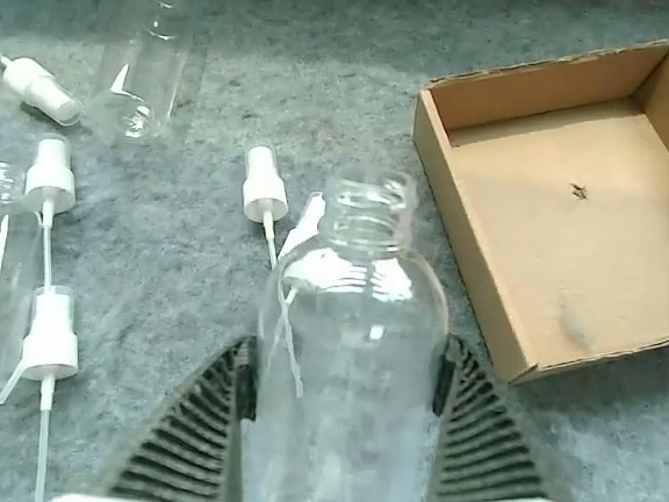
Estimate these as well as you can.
Tell me the distance from the viewpoint to the spot at (330, 488). Give it in cm.

It's 12.1 cm away.

Based on this photo, what's the distance between the spot at (567, 214) and the spot at (633, 120)? Give it in cm.

It comes to 8.5 cm.

Tell me the distance from the viewpoint to the spot at (468, 116). Give it in cm.

Approximately 30.8 cm.

Guess how far the spot at (242, 186) is from the lens. Give it in cm.

Roughly 30.1 cm from the viewpoint.

Distance of the spot at (330, 488) relative to the spot at (54, 6)? Give it in cm.

About 37.6 cm, straight-line.

